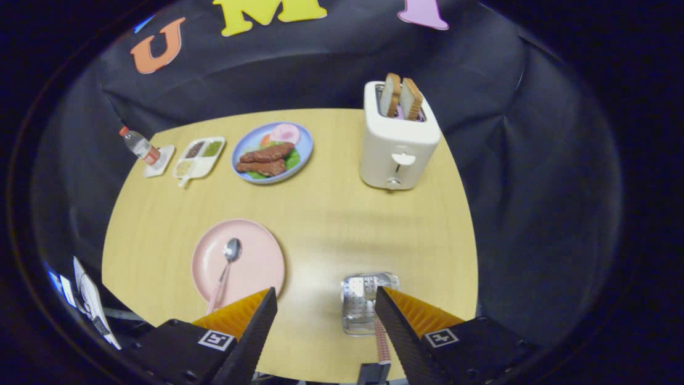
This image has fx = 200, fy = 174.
Q1. The spoon located at (x=225, y=269) to the spot at (x=327, y=290), how far in mm? Roughly is fine. Don't use digits.
A1. two hundred one millimetres

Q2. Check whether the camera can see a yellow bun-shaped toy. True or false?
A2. false

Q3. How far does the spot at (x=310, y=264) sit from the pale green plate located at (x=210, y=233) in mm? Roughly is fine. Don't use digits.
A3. not visible

Q4. Distance of the spot at (x=485, y=293) relative to the toaster located at (x=397, y=146) in mm? Roughly is fine. Don't use digits.
A4. eight hundred eighty-two millimetres

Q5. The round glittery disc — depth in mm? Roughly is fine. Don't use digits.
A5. not in frame

Q6. Distance to the spot at (x=335, y=84) exceeds distance to the pink plate located at (x=251, y=260) by how much in mm? Roughly is fine. Don't use digits.
A6. two hundred forty-six millimetres

Q7. Point to the worktop.
A7. (x=325, y=226)

Q8. From the camera's point of view, is the spot at (x=427, y=213) more than 900 millimetres away? True or false?
A8. false

Q9. Any idea how far the spot at (x=352, y=195) is from the spot at (x=362, y=271) in mm? Roughly is fine. Don't use digits.
A9. one hundred seventy-five millimetres

